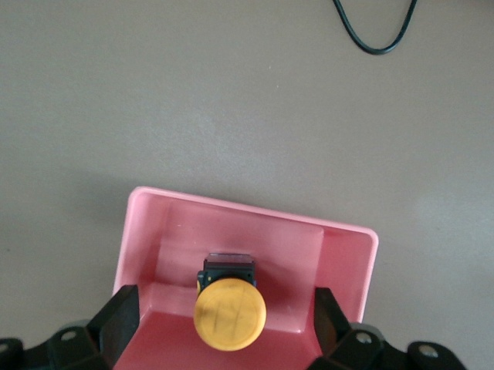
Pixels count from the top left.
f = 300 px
> Distance of the yellow cap at [229, 313] from the gripper fingertips? Round it.
1 cm.
